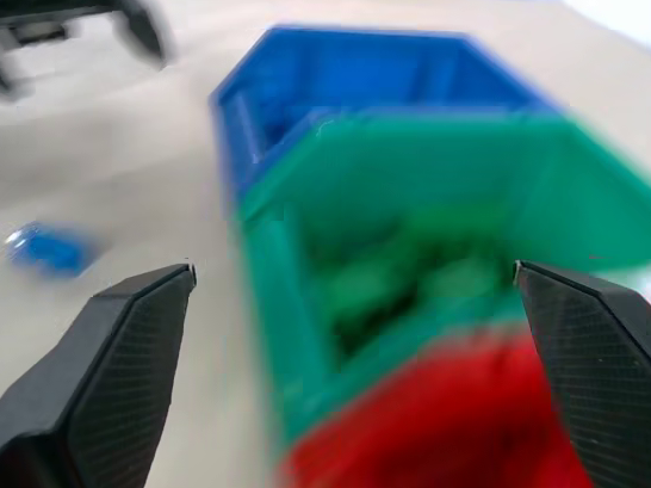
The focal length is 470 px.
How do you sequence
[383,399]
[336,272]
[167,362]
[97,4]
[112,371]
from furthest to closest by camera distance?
[97,4] → [336,272] → [383,399] → [167,362] → [112,371]

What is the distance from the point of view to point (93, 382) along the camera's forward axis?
61 mm

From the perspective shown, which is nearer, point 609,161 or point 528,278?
point 528,278

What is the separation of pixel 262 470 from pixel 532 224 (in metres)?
0.180

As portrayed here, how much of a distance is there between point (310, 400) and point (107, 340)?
0.080 m

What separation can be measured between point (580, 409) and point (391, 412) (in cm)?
4.6

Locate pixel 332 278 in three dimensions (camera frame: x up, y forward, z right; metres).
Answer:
(-0.014, 0.188, 0.003)

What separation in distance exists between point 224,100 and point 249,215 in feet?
0.400

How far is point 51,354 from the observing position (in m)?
0.064

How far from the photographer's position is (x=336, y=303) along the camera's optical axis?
17.8 cm

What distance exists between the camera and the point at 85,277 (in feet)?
0.715

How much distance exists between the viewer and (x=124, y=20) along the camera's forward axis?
0.923 ft

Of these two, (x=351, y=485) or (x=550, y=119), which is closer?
(x=351, y=485)

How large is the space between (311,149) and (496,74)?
0.162 m

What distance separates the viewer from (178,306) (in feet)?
0.300

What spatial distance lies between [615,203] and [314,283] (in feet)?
0.470

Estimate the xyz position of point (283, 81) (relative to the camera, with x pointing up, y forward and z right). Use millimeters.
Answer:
(103, 299, -27)

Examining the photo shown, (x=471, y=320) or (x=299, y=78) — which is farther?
(x=299, y=78)

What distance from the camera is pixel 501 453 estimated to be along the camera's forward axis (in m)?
0.125

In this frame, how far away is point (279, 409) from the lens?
0.144 metres

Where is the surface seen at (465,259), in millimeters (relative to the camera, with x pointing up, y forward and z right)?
(-8, 233, 70)

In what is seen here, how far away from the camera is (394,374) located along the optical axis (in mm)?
116

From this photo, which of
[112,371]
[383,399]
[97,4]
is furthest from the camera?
[97,4]
